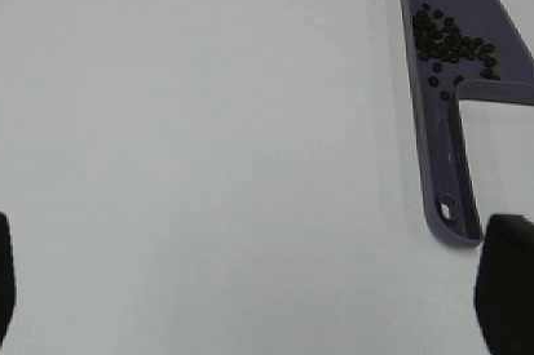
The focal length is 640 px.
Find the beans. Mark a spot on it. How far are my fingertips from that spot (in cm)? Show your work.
Where the fingertips would meet: at (249, 257), depth ~ 12.1 cm
Beans: at (455, 47), depth ~ 51.8 cm
Ahead = object depth - fingertip depth = 51.8 - 12.1 = 39.7 cm
Right of the fingertips ~ 16.7 cm
Down from the fingertips ~ -6.7 cm
Total distance = sqrt(ahead**2 + right**2 + down**2) = sqrt(39.7**2 + 16.7**2 + (-6.7)**2) = 43.6 cm
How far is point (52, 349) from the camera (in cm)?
36.0
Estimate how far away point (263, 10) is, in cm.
54.8
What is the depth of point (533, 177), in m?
0.446
